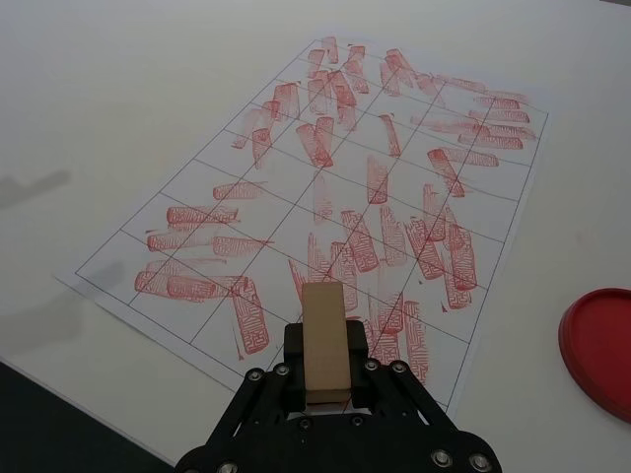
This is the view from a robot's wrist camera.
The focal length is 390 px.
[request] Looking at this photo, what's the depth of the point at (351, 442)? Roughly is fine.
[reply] 0.10 meters
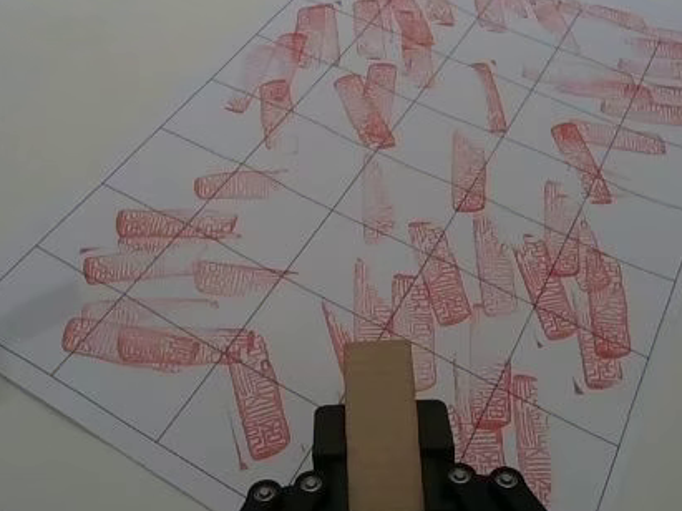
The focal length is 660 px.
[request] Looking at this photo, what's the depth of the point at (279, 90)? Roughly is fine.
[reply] 0.27 meters
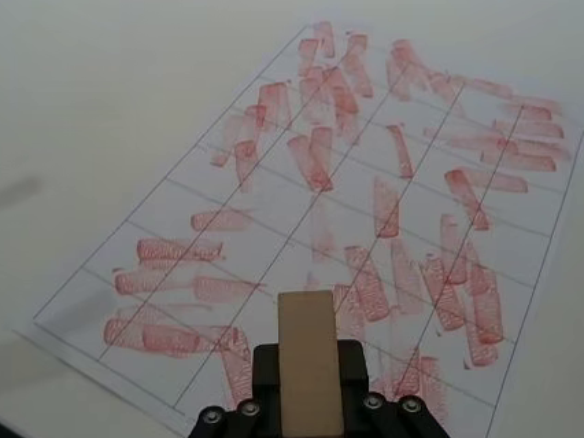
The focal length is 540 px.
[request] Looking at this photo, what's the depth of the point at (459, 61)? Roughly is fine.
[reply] 0.36 meters
